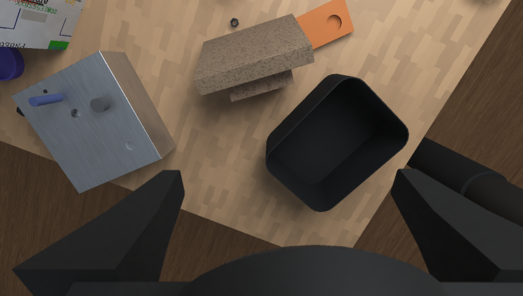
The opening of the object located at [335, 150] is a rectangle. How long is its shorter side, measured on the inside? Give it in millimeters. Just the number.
139

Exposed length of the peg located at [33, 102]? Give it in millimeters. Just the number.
49

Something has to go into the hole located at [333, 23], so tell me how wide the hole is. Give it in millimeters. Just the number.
26

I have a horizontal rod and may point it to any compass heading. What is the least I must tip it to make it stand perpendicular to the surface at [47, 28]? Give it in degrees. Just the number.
0

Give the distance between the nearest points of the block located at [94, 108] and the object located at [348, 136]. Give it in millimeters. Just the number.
177

